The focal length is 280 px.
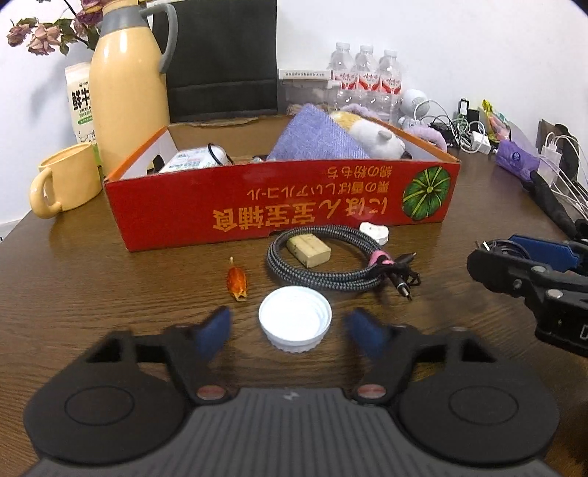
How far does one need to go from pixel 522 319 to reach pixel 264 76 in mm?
539

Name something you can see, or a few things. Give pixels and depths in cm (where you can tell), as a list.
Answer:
- white bottle cap (294, 318): 14.7 cm
- plush animal (367, 135): 27.7 cm
- white packet (194, 157): 24.6 cm
- yellow mug (62, 183): 26.6 cm
- braided grey cable (327, 281)
- yellow thermos jug (124, 87): 29.8 cm

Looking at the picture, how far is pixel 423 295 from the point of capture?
181 mm

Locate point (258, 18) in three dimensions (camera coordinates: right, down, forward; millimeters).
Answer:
(-63, -425, 380)

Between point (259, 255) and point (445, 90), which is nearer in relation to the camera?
point (259, 255)

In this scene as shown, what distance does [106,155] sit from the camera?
34.7 cm

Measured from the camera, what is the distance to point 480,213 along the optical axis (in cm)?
29.1

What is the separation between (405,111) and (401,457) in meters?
0.726

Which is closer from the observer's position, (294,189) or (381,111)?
(294,189)

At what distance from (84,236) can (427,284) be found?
1.103 feet

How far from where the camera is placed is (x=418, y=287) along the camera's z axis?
0.614 ft

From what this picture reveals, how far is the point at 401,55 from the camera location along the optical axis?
54.1cm

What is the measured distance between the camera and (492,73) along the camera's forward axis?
568 mm

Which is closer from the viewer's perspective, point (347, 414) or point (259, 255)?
point (347, 414)

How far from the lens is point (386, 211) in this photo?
0.242 m

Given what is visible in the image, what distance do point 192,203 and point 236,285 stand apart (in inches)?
2.94

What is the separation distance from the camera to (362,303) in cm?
17.7

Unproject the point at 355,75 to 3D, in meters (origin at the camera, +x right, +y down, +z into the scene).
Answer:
(0.144, -0.387, 0.530)
